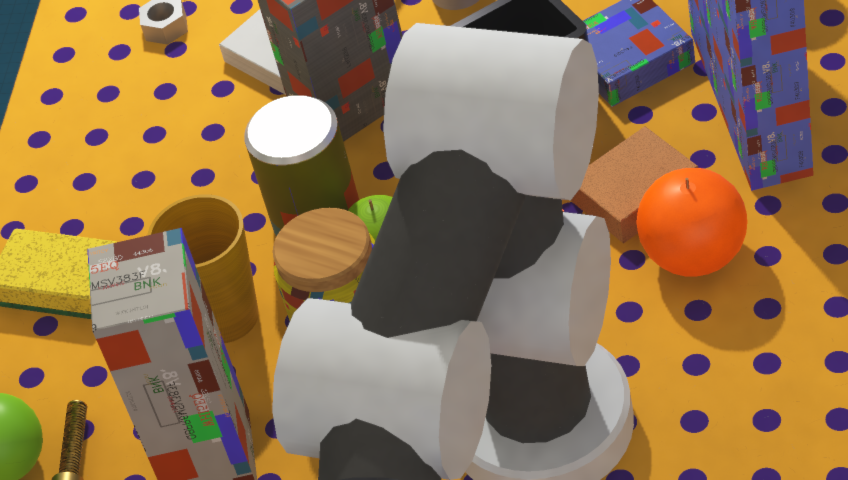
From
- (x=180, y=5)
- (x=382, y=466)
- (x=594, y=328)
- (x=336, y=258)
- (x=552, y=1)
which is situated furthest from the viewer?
(x=180, y=5)

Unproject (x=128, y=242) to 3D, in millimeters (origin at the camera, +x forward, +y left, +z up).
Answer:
(1564, 204, -2)

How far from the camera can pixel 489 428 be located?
163.0cm

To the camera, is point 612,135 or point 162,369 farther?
point 612,135

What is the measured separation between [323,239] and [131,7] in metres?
0.47

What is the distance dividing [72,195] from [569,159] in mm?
615

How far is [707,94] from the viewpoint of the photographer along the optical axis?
186.2 cm

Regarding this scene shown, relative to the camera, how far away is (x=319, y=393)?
141.6cm

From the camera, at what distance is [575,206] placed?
1.80 meters

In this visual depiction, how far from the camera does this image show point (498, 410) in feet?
5.25

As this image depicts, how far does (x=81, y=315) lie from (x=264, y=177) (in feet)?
0.63

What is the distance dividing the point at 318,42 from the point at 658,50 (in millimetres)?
283

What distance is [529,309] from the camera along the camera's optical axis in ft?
4.88

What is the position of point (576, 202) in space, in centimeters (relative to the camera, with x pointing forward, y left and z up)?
(180.1, -12.1, 3.0)

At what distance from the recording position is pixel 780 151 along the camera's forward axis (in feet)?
5.76

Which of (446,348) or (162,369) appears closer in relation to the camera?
(446,348)

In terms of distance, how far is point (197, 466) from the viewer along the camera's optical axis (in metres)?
1.64
